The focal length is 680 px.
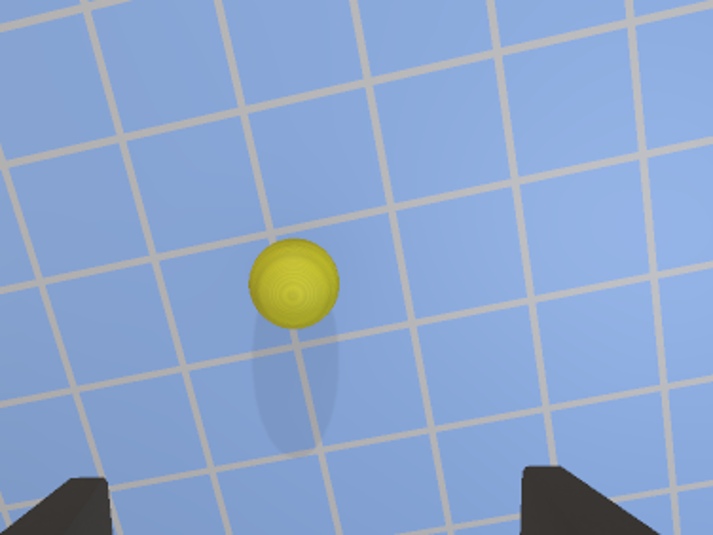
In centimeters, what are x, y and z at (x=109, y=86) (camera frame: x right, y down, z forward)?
(-9.1, -6.6, 24.4)

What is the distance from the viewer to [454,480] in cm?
28.9

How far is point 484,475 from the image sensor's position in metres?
0.29

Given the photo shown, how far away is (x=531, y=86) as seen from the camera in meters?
0.26

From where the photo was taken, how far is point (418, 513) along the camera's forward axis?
0.956ft

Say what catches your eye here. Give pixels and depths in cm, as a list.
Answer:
- ball (294, 283): 23.2 cm

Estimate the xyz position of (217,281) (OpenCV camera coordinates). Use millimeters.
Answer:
(-55, 6, 263)

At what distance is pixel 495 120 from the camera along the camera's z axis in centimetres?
25.7

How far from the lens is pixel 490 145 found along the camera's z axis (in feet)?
0.85

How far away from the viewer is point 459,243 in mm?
266

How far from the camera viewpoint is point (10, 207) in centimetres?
25.2
